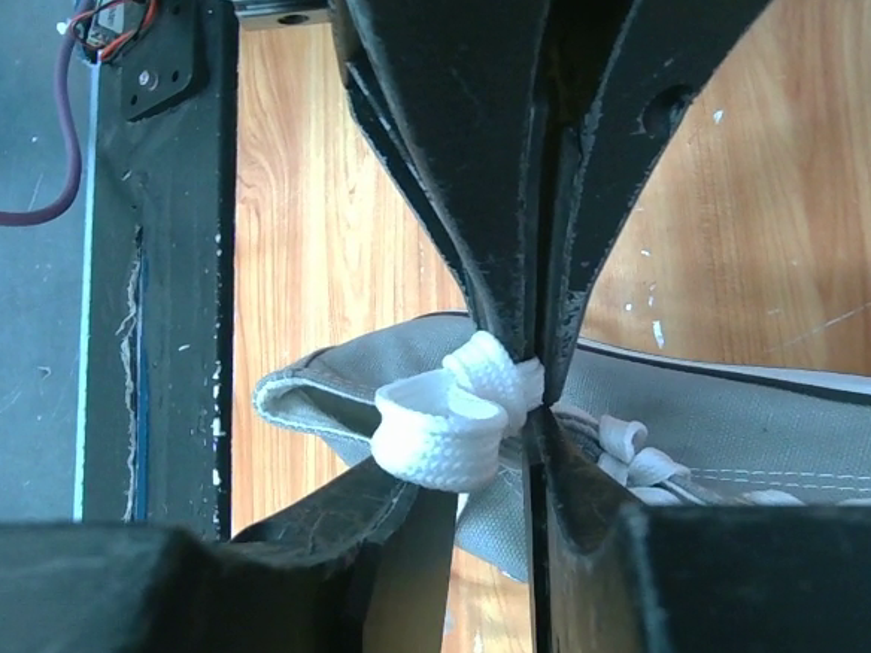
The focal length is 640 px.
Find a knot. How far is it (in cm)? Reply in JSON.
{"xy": [454, 407], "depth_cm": 10.8}
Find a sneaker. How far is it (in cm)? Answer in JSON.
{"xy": [709, 433], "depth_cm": 15.9}
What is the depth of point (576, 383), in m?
0.179
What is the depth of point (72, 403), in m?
0.378
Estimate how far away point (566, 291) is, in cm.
11.6
